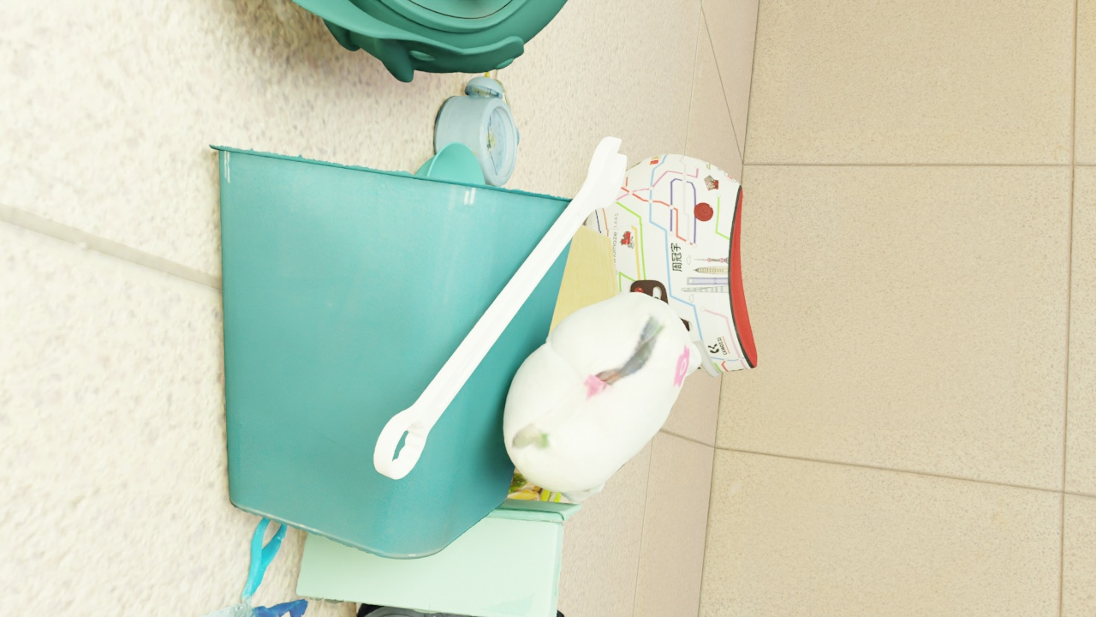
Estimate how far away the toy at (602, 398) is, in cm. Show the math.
Endpoints: (515, 471), (675, 312)
Physical size ≈ 14.6 cm
Size in the image = √((675 - 515)² + (471 - 312)²) = 226 px
Focal length ≈ 790 px
Depth = focal length · physical size / size in the image = 790 · 14.6 / 226 = 51.0 cm
